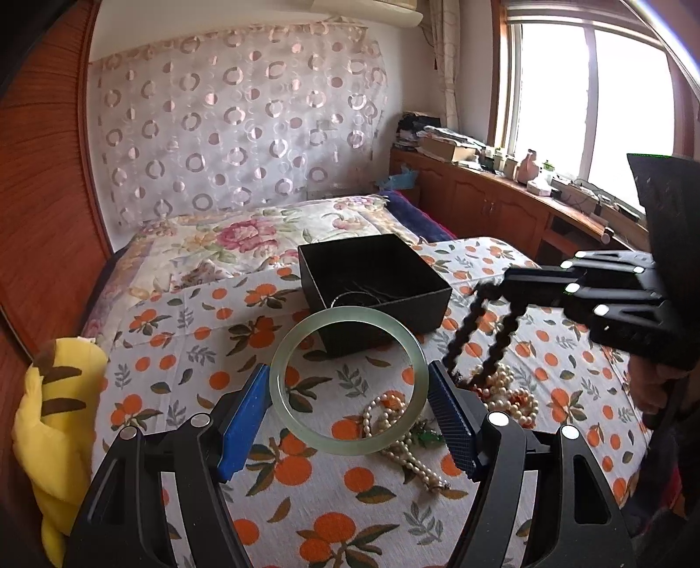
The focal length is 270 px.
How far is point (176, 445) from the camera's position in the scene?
57 mm

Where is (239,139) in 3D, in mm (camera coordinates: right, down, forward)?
(-803, -1151, 1598)

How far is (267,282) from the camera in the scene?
343mm

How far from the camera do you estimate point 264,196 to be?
6.408ft

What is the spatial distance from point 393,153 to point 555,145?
137.4 centimetres

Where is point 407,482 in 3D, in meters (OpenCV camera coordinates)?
(0.042, 0.135, 0.159)

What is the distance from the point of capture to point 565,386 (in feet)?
0.70

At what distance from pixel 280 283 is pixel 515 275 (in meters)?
0.28

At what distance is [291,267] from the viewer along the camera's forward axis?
37.3 cm

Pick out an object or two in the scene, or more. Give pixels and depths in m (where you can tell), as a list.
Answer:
- pale green jade bangle (280,393)
- yellow striped plush toy (44,415)
- floral quilt (245,240): 1.037 m
- wooden cabinet (503,205): 1.279 m
- thin wire bangle (357,298)
- open black box (420,279): 0.298 m

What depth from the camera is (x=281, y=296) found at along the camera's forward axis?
323 mm

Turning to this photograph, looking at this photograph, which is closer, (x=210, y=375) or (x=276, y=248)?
(x=210, y=375)

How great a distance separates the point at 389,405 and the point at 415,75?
258.4 cm

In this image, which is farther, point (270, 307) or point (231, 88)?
point (231, 88)

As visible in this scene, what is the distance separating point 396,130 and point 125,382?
2464 millimetres

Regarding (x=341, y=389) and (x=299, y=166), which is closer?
(x=341, y=389)

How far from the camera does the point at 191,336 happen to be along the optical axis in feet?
0.86

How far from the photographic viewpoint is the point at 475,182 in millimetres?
1421
